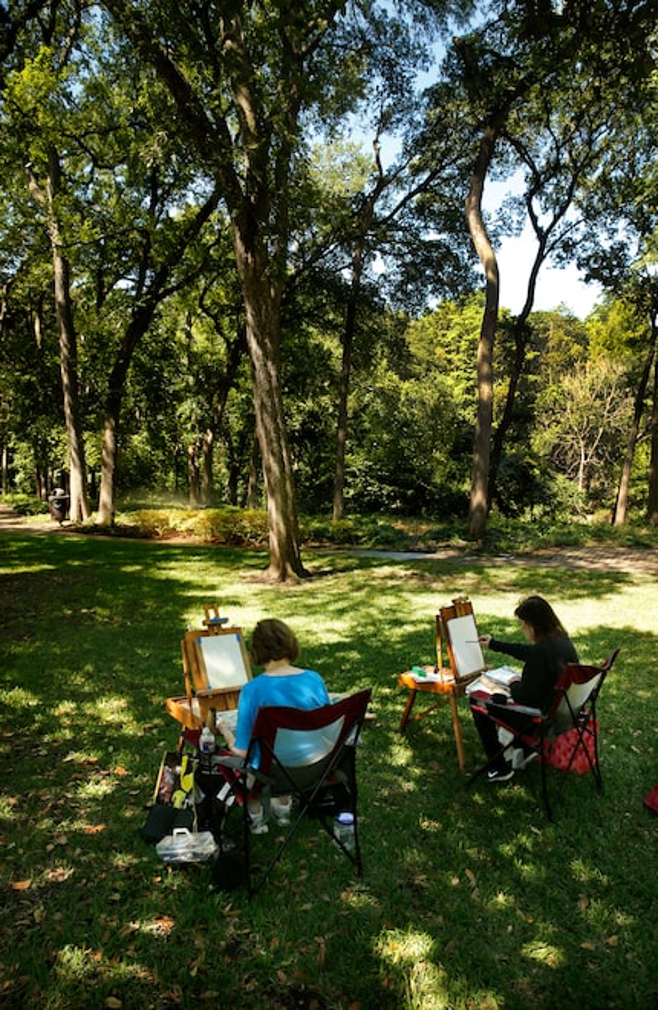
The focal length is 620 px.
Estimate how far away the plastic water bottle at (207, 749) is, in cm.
370.1
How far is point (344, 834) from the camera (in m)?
3.79
